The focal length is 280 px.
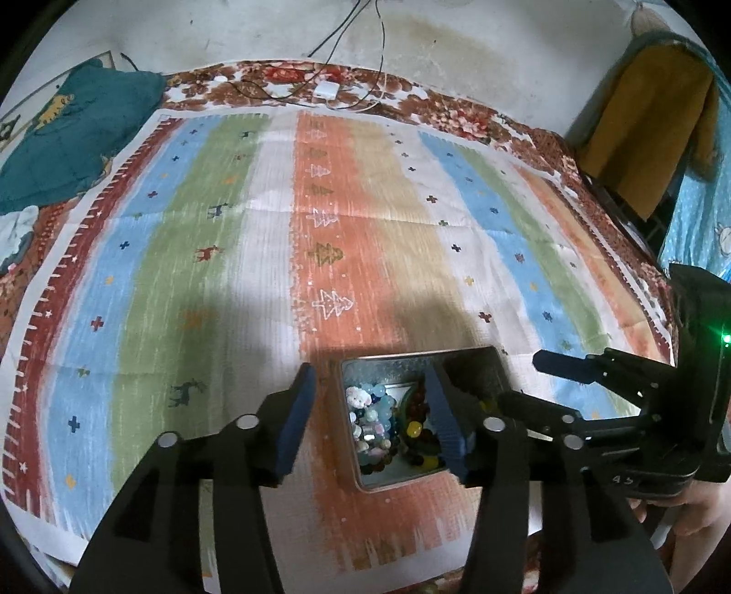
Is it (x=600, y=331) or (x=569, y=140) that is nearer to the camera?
(x=600, y=331)

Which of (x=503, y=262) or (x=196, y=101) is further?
(x=196, y=101)

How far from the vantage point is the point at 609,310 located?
451 millimetres

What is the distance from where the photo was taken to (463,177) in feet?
1.826

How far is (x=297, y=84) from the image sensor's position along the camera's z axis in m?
0.656

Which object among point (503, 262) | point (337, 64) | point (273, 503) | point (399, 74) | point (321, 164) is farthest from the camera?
point (399, 74)

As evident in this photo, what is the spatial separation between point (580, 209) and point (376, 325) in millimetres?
962

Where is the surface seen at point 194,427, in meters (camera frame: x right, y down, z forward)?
(-0.140, 0.100, 0.176)

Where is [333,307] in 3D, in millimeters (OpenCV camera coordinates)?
(-37, 6, 287)

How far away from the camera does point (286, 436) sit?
2.95 inches

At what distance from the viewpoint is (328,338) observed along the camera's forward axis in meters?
0.265

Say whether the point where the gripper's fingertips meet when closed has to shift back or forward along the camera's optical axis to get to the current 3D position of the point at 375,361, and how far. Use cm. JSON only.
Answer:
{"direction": "forward", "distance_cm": 6.8}

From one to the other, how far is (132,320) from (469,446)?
0.306m

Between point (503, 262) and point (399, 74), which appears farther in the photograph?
point (399, 74)

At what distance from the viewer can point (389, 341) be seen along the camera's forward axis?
28.2 centimetres

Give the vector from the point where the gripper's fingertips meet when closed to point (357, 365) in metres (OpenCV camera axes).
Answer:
(-0.009, 0.011, 0.067)

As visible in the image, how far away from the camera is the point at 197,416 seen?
0.597 ft

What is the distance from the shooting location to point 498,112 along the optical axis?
907 millimetres

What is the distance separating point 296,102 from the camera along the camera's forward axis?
61.0cm

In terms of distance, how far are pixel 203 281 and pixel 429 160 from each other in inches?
20.53

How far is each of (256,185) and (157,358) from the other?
281 millimetres

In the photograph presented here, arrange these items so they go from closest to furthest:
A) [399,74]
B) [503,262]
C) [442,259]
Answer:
[442,259], [503,262], [399,74]

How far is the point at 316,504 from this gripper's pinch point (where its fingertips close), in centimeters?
13.4

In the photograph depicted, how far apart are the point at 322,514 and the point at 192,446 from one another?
0.157 m

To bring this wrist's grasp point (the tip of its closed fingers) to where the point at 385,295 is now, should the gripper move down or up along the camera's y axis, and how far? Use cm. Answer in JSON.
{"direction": "up", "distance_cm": 4.2}

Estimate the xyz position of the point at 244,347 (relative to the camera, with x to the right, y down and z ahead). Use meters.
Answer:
(-0.114, 0.041, 0.234)

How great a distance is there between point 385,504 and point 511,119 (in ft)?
4.420
